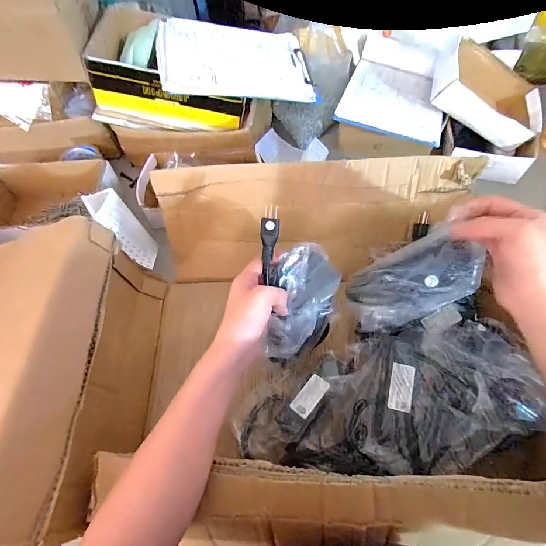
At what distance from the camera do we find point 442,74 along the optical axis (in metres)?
0.670

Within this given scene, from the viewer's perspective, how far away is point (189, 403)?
1.091 ft

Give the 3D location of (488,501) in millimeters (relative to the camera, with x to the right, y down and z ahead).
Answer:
(200, 213, 308)

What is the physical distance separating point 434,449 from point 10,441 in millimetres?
441

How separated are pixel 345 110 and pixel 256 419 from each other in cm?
61.1

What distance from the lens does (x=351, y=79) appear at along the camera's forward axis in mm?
758

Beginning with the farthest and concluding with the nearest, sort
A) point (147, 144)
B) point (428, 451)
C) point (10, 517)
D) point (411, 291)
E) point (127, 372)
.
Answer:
1. point (147, 144)
2. point (127, 372)
3. point (411, 291)
4. point (428, 451)
5. point (10, 517)

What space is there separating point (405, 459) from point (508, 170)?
0.624 m

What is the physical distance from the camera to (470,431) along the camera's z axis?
0.382 metres

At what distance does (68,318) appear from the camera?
1.251 feet

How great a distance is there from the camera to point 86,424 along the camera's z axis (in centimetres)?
40.6

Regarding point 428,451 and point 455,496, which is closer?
point 455,496

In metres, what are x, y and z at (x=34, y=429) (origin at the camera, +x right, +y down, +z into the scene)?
(-0.240, 0.157, 0.333)

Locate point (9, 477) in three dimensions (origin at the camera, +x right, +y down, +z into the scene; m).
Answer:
(-0.244, 0.189, 0.307)

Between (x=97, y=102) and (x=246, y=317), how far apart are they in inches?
24.25

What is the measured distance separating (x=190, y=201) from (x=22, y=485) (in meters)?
0.422

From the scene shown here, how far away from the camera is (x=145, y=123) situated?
2.302 feet

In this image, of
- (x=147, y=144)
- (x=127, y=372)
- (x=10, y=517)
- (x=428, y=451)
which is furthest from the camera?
(x=147, y=144)

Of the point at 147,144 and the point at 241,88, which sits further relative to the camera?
the point at 147,144

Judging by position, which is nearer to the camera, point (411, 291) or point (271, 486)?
point (271, 486)

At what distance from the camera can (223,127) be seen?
0.720 metres

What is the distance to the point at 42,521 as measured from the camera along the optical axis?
0.320 metres

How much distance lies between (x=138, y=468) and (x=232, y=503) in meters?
0.106
